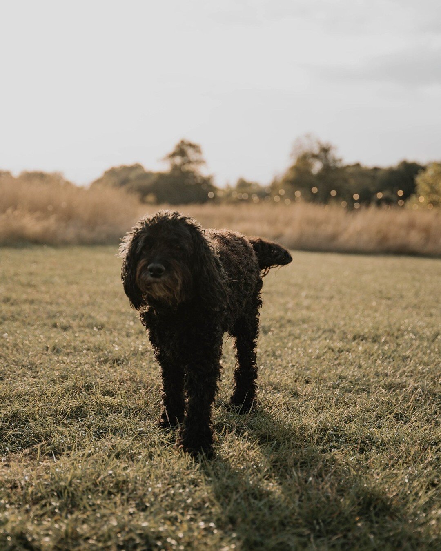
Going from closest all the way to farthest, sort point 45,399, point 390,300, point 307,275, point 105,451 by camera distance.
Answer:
point 105,451
point 45,399
point 390,300
point 307,275

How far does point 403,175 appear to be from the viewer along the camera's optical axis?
46156 millimetres

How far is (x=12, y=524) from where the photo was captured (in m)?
2.15

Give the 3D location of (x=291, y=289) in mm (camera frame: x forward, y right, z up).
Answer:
(9109, 1471, -297)

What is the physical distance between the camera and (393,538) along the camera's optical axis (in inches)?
87.1

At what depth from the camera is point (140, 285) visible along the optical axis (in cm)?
300

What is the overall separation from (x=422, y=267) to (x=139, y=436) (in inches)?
502

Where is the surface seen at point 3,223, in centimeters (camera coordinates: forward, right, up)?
(1359, -673, 161)

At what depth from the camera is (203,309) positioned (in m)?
3.08

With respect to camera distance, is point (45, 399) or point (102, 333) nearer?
point (45, 399)

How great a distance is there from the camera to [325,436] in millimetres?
3258

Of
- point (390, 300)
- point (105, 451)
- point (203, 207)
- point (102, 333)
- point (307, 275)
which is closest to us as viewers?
point (105, 451)

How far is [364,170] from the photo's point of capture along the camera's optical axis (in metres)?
49.2

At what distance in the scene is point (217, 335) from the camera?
3113mm

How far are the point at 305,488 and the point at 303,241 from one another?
654 inches

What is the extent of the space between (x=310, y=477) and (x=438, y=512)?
702 millimetres

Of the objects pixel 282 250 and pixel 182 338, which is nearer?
pixel 182 338

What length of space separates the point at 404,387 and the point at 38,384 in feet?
11.2

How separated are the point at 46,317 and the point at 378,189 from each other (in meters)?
44.4

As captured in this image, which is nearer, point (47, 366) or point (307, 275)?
point (47, 366)

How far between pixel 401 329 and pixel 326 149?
40878 mm

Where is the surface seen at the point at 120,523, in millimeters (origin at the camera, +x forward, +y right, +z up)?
(2166, -493, -1224)

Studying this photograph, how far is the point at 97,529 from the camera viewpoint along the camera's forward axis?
2.16 metres
